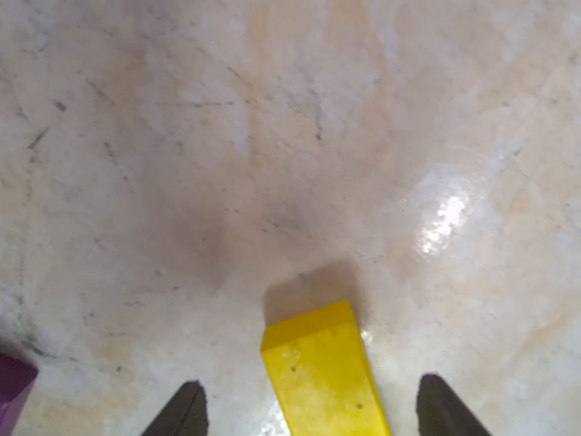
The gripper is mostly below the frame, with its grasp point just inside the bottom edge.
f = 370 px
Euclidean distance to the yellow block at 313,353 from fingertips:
1.6 cm
